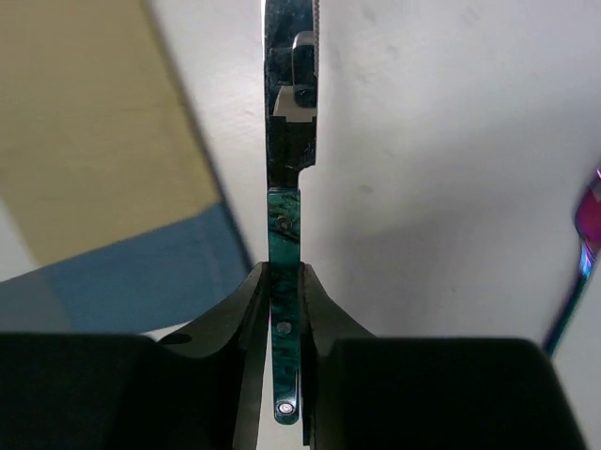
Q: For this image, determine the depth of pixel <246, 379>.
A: ~7.7 centimetres
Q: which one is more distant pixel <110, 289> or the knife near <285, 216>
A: Pixel <110, 289>
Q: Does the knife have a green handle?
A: Yes, it's dark green.
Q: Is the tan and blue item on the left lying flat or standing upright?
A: Lying flat.
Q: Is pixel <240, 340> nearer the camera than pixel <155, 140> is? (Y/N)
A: Y
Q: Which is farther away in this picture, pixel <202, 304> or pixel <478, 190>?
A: Pixel <202, 304>
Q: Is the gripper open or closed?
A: Closed, gripping a handle.
